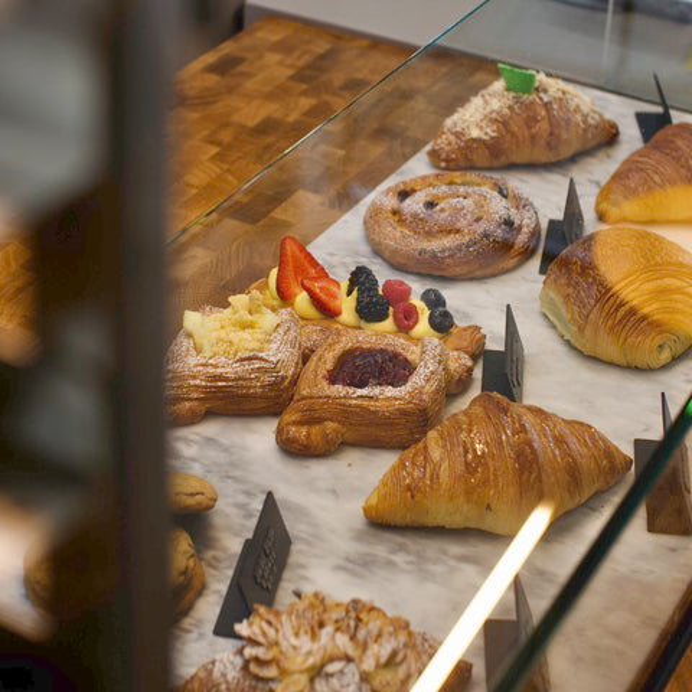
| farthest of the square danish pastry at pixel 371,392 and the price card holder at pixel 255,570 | the square danish pastry |
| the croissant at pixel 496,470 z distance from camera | 783 mm |
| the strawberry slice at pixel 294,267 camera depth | 954 mm |
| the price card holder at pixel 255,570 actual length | 71 mm |
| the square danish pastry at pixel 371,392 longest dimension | 122 mm |
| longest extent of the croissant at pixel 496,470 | 142 mm |
